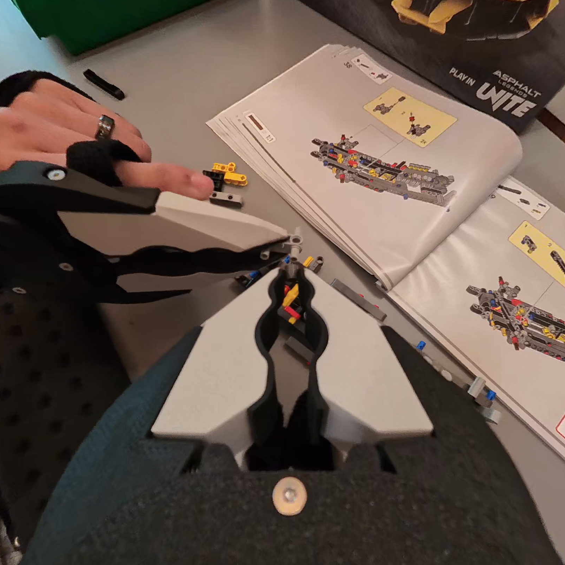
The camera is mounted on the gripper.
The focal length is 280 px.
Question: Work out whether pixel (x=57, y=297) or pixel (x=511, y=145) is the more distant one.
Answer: pixel (x=511, y=145)

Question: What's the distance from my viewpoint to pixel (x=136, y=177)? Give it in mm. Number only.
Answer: 145

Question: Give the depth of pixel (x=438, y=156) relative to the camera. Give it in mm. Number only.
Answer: 279

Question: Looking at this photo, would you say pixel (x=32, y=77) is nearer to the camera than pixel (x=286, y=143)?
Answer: Yes.

